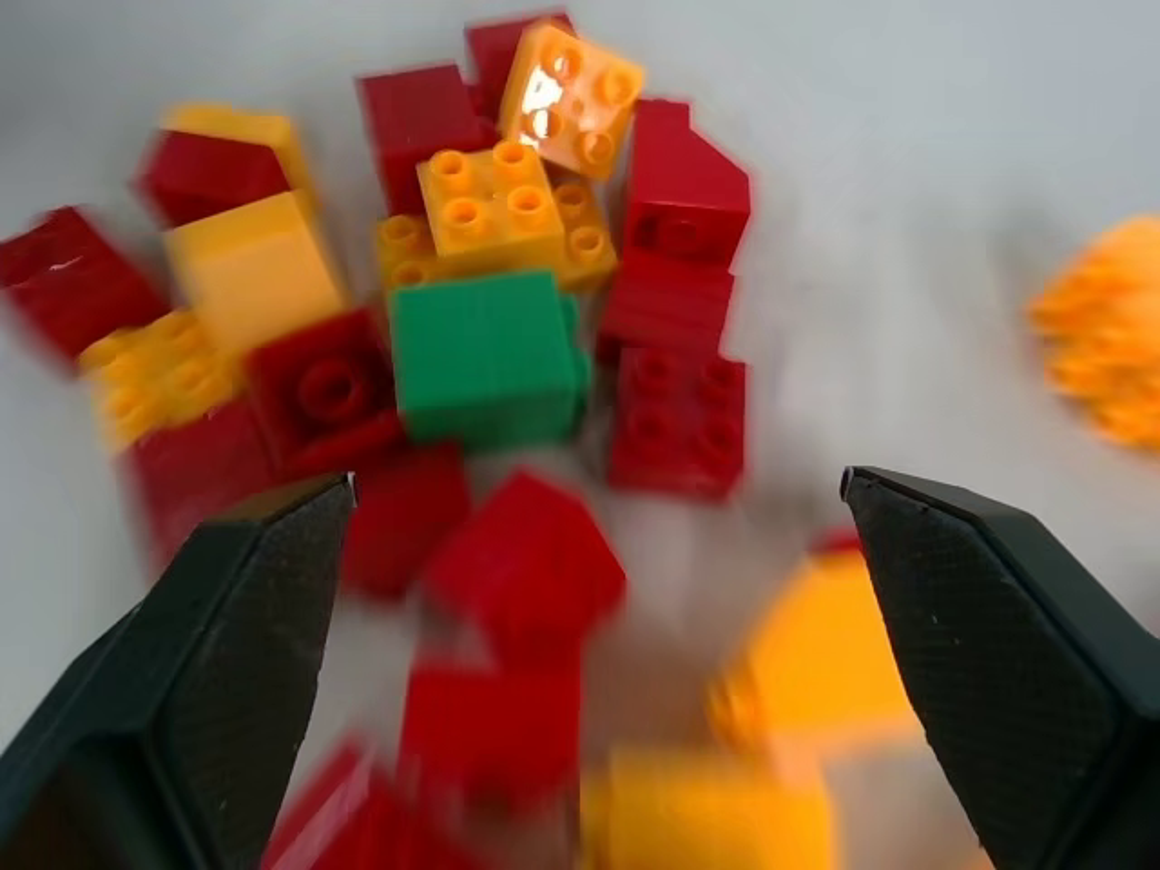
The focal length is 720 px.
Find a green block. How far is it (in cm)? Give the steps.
Pixel: (493, 372)
Opposite edges: (396, 371), (582, 353)
Apparent span = sqrt((582 - 396)**2 + (371 - 353)**2) = 187 px
Actual span ~ 3.8 cm
Depth = focal length * actual span / apparent span = 720 * 3.8 / 187 = 14.6 cm
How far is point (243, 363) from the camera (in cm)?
15.2
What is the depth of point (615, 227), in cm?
19.0
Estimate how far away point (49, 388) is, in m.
0.170
